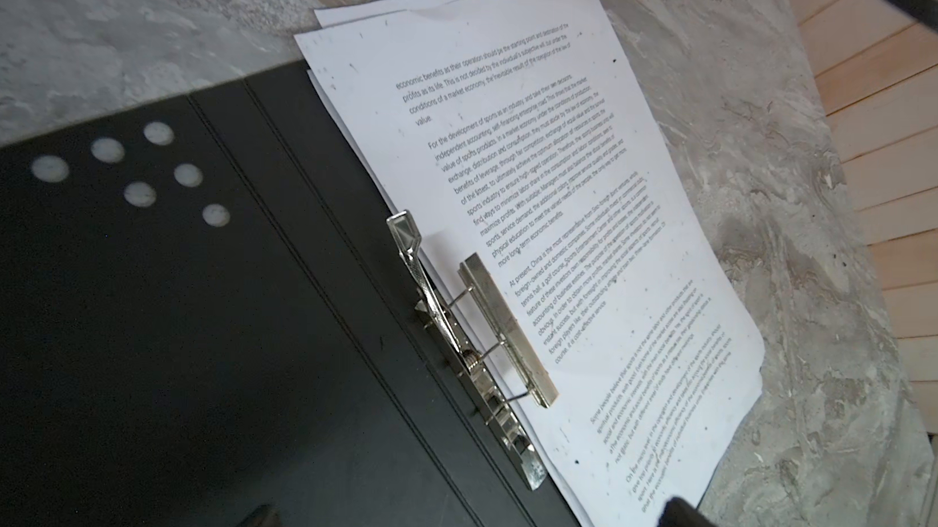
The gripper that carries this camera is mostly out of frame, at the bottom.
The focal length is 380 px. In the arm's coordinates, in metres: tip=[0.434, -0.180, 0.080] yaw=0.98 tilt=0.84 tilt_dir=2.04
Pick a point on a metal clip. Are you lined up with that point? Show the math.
Metal clip: at (502, 331)
Spot straight below the gripper: (385, 480)
Offset right in the image ~ 0.040 m
Offset up in the image ~ 0.054 m
Image right, in the arm's axes = (cos(yaw), sin(yaw)) = (cos(0.98), sin(0.98)) = (0.557, 0.830)
Image up, in the arm's axes = (-sin(yaw), cos(yaw)) = (-0.830, 0.557)
Move = offset right * image right + offset up * image up = 0.040 * (0.557, 0.830) + 0.054 * (-0.830, 0.557) = (-0.023, 0.063) m
New position = tip + move = (0.434, -0.180) + (-0.023, 0.063) = (0.411, -0.117) m
Length of the move = sqrt((-0.023)**2 + 0.063**2) = 0.067 m
Lined up (within 0.02 m)? 0.067 >= 0.02, so no
